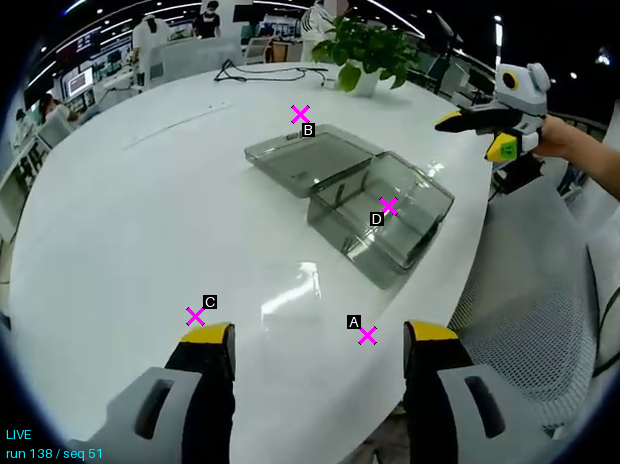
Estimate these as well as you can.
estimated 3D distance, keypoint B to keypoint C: 43 cm
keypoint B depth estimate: 42 cm
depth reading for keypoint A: 16 cm
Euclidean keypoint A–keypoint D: 17 cm
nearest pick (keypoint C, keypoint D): keypoint C
